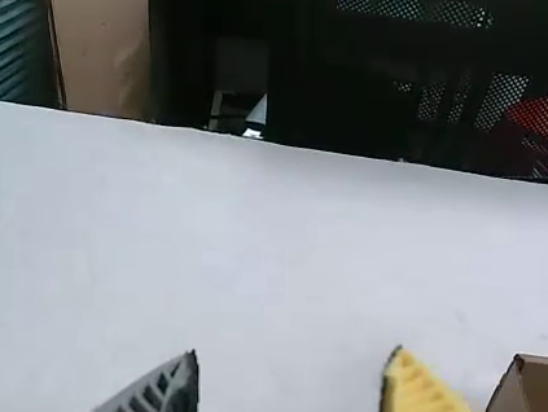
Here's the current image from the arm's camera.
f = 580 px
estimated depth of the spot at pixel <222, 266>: 33.9 centimeters
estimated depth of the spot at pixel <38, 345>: 27.2 centimeters
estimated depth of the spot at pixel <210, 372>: 27.0 centimeters
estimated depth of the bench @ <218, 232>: 36.7 centimeters
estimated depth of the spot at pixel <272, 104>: 66.1 centimeters
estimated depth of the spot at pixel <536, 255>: 38.3 centimeters
